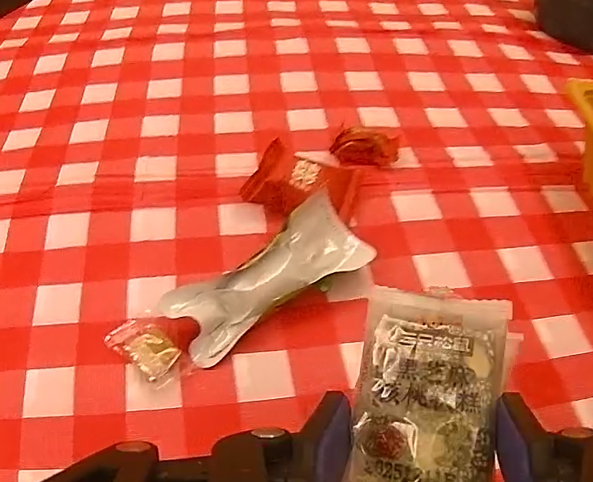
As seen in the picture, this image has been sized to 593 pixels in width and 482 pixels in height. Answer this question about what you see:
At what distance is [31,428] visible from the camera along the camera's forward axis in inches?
10.68

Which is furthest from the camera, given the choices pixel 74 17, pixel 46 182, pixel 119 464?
pixel 74 17

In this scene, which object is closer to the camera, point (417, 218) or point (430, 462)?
point (430, 462)

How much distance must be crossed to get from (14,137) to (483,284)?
0.355m

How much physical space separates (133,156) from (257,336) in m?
0.173

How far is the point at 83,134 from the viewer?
1.435 feet

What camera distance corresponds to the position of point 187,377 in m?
0.297

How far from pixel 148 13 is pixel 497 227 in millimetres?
419

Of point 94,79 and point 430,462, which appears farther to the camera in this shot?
point 94,79

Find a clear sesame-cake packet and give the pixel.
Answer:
(424, 420)

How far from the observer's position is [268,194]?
0.372 m

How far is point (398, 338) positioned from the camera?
0.160 m

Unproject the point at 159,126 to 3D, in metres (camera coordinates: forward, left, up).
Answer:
(0.445, 0.103, 0.083)

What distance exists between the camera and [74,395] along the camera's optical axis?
0.286 meters

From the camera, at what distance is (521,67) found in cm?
54.1

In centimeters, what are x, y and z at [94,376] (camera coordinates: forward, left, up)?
(29.4, 10.3, -6.5)

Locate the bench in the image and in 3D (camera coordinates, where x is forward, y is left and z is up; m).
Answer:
[28,227], at (0.364, 0.170, 0.009)

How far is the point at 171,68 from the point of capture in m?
0.506

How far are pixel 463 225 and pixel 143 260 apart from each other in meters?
0.197
